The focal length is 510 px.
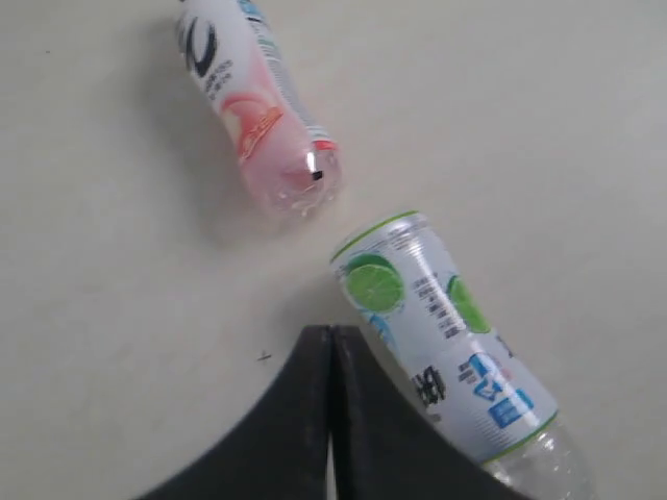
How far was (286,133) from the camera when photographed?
1.050ft

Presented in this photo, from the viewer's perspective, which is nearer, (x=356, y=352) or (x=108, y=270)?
(x=356, y=352)

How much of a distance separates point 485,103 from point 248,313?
0.233 meters

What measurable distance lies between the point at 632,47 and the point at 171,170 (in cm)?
36.1

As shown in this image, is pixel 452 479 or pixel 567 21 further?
pixel 567 21

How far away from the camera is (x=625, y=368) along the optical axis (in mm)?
332

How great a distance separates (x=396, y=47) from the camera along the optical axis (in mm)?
404

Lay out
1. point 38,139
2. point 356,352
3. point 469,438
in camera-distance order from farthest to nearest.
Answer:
point 38,139
point 469,438
point 356,352

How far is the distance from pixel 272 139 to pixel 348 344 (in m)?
0.233

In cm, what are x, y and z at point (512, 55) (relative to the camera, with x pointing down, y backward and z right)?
(-13.1, -39.7, 13.9)

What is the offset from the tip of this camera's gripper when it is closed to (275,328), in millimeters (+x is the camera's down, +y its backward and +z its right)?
(38, -231, -40)

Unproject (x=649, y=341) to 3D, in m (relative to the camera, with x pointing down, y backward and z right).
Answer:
(0.074, -0.336, 0.206)

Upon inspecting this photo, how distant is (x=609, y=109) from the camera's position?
381 millimetres

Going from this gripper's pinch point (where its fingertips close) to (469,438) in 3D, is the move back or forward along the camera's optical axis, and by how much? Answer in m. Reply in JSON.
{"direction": "forward", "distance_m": 0.151}

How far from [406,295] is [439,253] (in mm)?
35

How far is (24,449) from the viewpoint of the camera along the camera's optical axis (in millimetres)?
339

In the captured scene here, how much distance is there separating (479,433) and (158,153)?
0.291 meters

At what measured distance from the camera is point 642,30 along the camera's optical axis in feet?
1.302

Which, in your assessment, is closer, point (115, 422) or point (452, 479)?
point (452, 479)

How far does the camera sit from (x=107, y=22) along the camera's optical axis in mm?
425

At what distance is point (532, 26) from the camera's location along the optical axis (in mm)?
403

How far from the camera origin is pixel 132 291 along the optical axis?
0.364m

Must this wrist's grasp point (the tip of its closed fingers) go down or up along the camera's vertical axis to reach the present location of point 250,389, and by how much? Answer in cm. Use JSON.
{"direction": "down", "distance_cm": 7.6}

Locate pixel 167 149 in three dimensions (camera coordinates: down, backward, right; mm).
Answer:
(-59, -392, -125)

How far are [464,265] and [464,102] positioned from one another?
12.5cm

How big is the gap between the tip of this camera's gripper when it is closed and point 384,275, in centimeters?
17.2

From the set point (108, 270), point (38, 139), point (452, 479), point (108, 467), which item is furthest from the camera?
point (38, 139)
